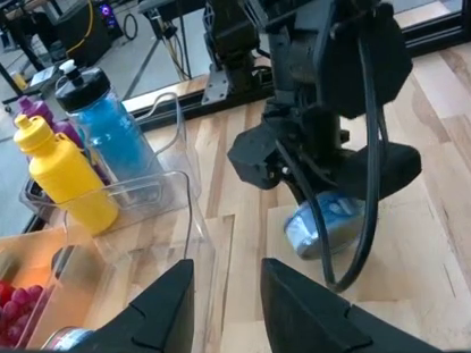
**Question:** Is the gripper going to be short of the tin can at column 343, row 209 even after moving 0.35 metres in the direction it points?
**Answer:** no

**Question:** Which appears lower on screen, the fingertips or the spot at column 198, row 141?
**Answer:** In the 2D image, the fingertips appear lower than the spot at column 198, row 141.

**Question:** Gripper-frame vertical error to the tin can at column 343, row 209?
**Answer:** The gripper's vertical error to the tin can at column 343, row 209, expressed in its own frame, is 0.057 metres down.

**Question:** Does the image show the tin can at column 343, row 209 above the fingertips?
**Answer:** Yes.

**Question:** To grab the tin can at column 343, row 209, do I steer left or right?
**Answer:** The tin can at column 343, row 209 is positioned to the gripper's right.

